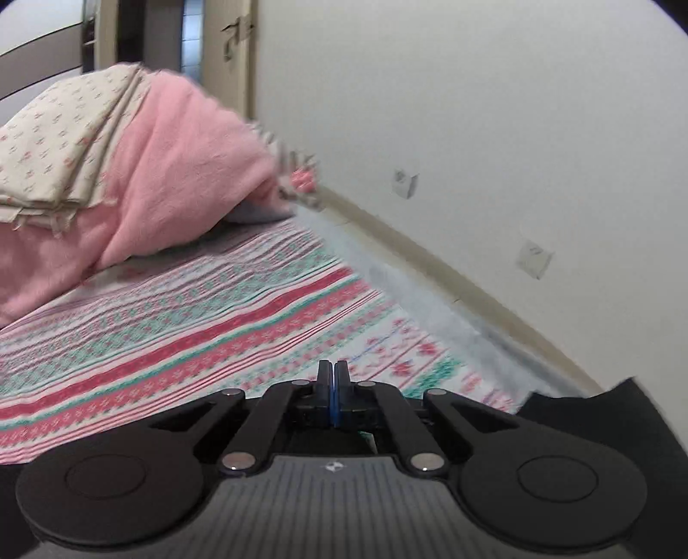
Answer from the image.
From this vantage point, how far off is the sheet at (193,308)?
[A] 10 cm
[B] 17 cm
[C] 29 cm
[D] 6 cm
[C]
distance camera the white wall at (473,107)
[A] 73 cm
[B] 35 cm
[C] 152 cm
[D] 17 cm
[A]
Where along the depth axis is the point at (158,276), counting from the camera?
[A] 118 cm
[B] 31 cm
[C] 16 cm
[D] 61 cm
[B]
